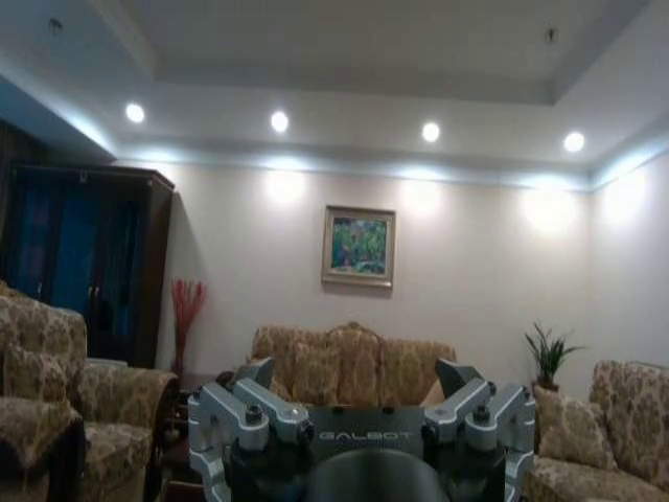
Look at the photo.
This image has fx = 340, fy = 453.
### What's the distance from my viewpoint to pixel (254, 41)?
Depth: 2.610 meters.

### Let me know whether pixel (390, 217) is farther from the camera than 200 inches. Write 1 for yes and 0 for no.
0

